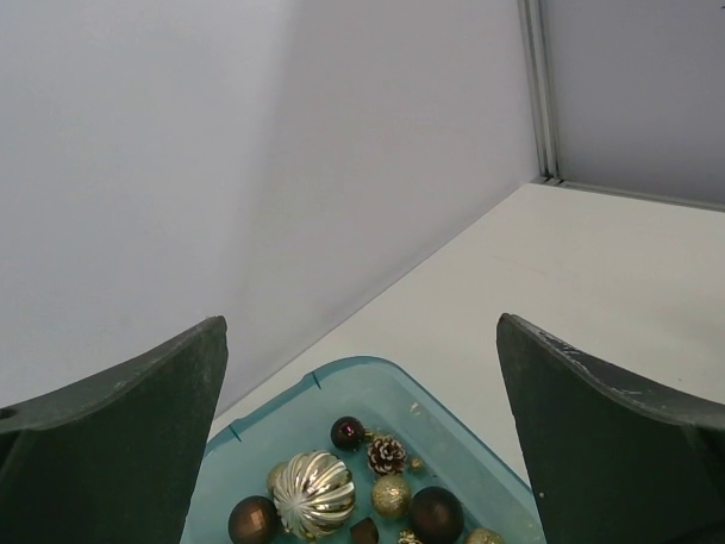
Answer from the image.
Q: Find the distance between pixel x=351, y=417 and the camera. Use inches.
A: Approximately 20.0 inches
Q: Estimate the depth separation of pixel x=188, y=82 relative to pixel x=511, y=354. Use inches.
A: Approximately 14.7 inches
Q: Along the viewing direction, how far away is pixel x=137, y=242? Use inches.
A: Approximately 20.7 inches
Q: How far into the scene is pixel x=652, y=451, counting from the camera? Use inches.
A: Approximately 2.7 inches
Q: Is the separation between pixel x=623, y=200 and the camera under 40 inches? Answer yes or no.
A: Yes
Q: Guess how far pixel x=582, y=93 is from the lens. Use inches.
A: Approximately 31.2 inches
